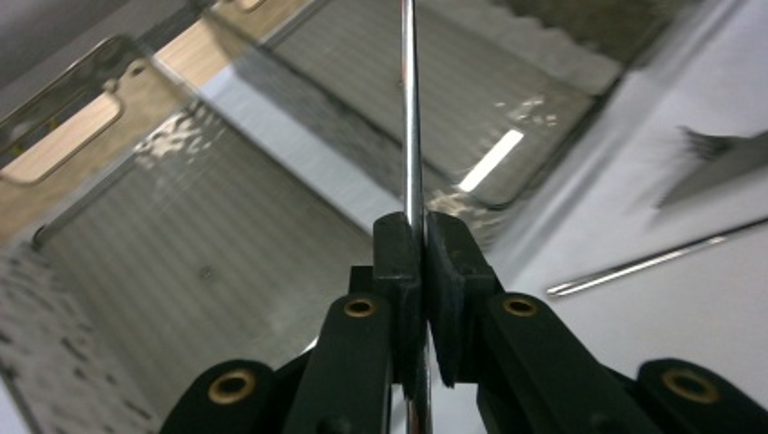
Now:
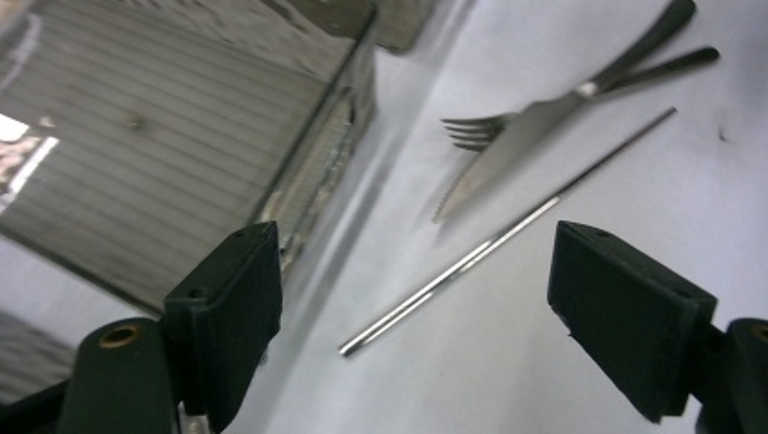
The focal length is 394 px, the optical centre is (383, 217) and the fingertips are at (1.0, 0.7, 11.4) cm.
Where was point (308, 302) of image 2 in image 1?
[523, 249]
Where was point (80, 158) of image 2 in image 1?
[351, 98]
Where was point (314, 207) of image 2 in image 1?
[537, 178]
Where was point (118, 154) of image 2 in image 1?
[383, 101]
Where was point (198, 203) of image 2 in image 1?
[439, 153]
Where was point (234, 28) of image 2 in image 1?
[500, 24]
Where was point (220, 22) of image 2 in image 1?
[488, 18]
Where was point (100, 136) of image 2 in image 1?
[371, 85]
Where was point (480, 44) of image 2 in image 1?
[715, 73]
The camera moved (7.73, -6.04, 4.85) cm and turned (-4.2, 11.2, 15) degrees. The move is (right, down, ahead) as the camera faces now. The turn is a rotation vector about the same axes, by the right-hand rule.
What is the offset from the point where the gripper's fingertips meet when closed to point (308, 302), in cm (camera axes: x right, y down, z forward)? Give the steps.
In image 1: (523, 249)
Lens distortion: small
Corrected for the turn = (523, 249) rotated by (4.2, -11.2, -15) degrees = (441, 194)
Shift in x = 441 - 308 = 133 px
Pixels from centre = 441 - 383 = 58 px
Depth = (focal length * move right - pixels from centre * move ahead) / shift = (394 * 7.73 - 58 * 4.85) / 133 = (3045.62 - 281.3) / 133 = 2764.32 / 133 = 20.8 cm
Right of the camera = (x - centre x) * depth / focal length = (308 - 383) * 20.8 / 394 = -4.0 cm
Down from the camera = (y - centre y) * depth / focal length = (302 - 217) * 20.8 / 394 = 4.5 cm
From the fingertips = (right, down, depth) - fingertips = (-4.0, 4.5, 20.8) - (1.0, 0.7, 11.4) = (-5.0, 3.8, 9.4) cm
Between the fingers? no
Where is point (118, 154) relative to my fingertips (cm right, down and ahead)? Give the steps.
In image 1: (383, 101)
Lens distortion: small
Corrected for the turn = (383, 101) rotated by (4.2, -11.2, -15) degrees = (269, 80)
Shift in x = 269 - 118 = 151 px
Pixels from centre = 269 - 383 = -114 px
Depth = (focal length * move right - pixels from centre * move ahead) / shift = (394 * 7.73 - (-114) * 4.85) / 151 = (3045.62 - (-552.9)) / 151 = 3598.52 / 151 = 23.8 cm
Right of the camera ≈ -16.2 cm
Down from the camera ≈ -3.8 cm
From the fingertips = (right, down, depth) - fingertips = (-16.2, -3.8, 23.8) - (1.0, 0.7, 11.4) = (-17.2, -4.5, 12.4) cm
Between the fingers? no
